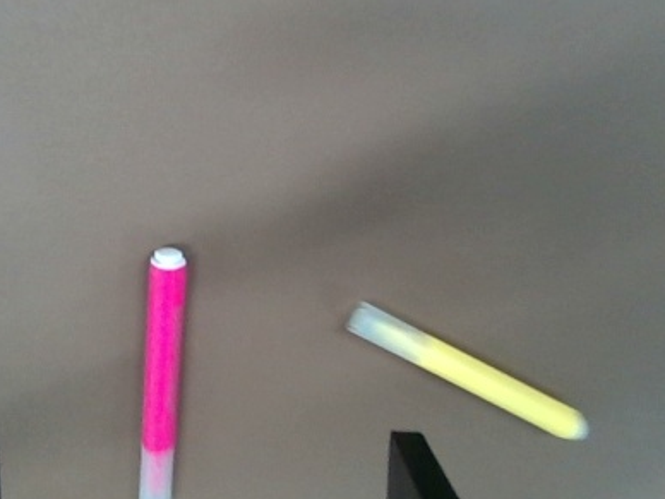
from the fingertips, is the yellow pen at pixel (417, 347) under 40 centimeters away yes
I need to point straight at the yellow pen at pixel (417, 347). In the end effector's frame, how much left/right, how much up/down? right 9.3 centimeters and down 2.3 centimeters
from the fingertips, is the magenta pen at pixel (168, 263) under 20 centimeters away yes
